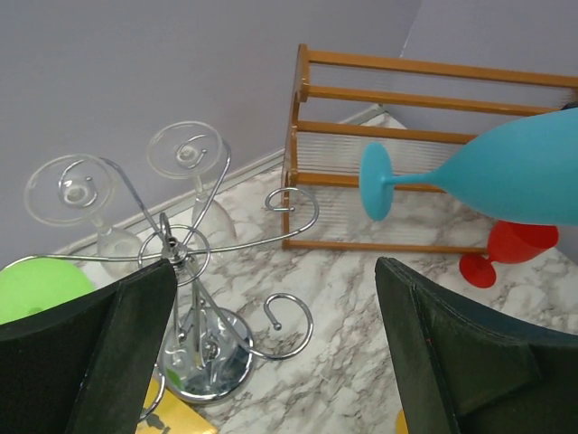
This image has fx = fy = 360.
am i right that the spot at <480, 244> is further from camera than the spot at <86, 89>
Yes
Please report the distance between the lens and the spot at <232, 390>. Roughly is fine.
Around 515 mm.
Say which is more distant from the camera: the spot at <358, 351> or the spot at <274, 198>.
It's the spot at <274, 198>.
